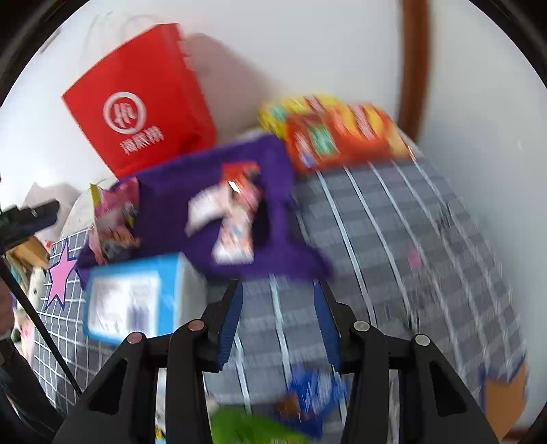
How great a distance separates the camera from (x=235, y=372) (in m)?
0.17

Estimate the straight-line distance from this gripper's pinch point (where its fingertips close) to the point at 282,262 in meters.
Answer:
0.07

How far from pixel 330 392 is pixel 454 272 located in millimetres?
188

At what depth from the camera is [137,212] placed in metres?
0.30

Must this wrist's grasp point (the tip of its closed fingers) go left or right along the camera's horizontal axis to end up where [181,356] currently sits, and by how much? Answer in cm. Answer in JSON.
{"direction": "left", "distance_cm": 3.3}

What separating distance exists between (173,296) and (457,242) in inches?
12.71

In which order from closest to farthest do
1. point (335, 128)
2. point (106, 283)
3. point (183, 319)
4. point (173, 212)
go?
point (183, 319)
point (106, 283)
point (335, 128)
point (173, 212)

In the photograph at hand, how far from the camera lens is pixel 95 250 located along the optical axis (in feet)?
0.75

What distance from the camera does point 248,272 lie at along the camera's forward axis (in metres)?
0.20

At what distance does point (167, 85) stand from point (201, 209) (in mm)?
208

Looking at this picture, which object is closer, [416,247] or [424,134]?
[416,247]

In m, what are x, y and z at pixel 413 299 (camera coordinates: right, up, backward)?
(0.139, -0.068, -0.174)

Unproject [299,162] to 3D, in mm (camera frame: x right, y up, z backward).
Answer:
(31, 95, -273)

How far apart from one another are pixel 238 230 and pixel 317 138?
0.17 meters

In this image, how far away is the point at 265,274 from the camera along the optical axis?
0.680 ft

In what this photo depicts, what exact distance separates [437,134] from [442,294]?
40.5 centimetres

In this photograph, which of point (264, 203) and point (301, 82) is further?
point (301, 82)

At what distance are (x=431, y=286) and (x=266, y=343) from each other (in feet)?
0.59

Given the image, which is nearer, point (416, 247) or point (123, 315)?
point (123, 315)

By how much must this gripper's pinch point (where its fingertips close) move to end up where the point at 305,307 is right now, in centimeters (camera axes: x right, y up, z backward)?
(2.6, -3.5, -6.4)

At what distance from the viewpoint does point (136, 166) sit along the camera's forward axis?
33.9 cm

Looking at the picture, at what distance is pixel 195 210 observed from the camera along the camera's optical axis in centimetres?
25.6

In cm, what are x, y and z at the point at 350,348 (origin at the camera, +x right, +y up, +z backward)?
(2.7, -4.3, -6.6)

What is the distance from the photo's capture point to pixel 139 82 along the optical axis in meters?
0.21

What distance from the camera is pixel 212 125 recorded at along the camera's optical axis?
39.2 centimetres

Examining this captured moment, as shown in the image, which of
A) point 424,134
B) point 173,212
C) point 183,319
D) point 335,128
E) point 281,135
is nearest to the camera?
point 183,319

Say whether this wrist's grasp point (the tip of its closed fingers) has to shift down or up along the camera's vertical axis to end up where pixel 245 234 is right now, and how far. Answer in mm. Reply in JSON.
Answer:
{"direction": "up", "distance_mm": 35}
